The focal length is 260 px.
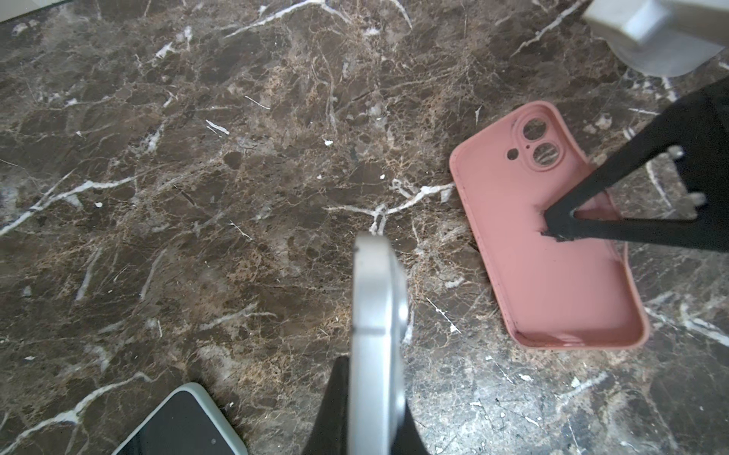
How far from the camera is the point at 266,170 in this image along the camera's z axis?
0.736 ft

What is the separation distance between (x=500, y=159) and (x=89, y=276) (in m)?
0.346

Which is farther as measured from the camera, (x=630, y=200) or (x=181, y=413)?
(x=630, y=200)

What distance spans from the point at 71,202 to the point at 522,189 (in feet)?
1.237

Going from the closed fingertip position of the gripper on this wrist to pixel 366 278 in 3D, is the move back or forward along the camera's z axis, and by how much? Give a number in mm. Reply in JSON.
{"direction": "back", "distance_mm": 34}

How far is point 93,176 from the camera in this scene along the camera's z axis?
0.748 feet

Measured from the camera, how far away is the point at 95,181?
0.227 m

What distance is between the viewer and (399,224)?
0.694ft

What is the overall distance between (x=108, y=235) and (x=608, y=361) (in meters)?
0.408

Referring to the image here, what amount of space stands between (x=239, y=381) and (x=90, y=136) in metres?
0.250

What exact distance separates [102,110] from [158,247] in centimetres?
14.3

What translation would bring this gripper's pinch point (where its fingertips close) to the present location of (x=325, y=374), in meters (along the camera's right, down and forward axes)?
(-0.026, 0.052, 0.098)

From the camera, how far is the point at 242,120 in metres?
0.234

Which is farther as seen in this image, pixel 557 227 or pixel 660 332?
pixel 660 332

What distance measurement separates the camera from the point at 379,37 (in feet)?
0.811

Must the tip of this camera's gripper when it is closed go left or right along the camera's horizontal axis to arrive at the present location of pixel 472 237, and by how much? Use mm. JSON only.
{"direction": "right", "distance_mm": 91}

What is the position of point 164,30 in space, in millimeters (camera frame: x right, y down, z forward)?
(-197, -185, 256)

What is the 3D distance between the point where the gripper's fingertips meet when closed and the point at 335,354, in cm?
10.9

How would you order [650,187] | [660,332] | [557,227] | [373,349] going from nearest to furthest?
[373,349] < [557,227] < [660,332] < [650,187]

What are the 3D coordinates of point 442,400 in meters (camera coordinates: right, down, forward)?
(0.059, 0.118, 0.186)

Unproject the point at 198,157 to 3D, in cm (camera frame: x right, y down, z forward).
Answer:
(-14.6, -5.9, 22.8)

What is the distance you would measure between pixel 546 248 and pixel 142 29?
0.415 meters

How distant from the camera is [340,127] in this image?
230 millimetres

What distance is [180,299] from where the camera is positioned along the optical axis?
205 mm

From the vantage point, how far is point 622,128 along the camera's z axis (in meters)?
0.222

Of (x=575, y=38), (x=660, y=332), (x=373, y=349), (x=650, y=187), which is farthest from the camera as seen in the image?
(x=575, y=38)

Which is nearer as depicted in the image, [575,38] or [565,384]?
[565,384]
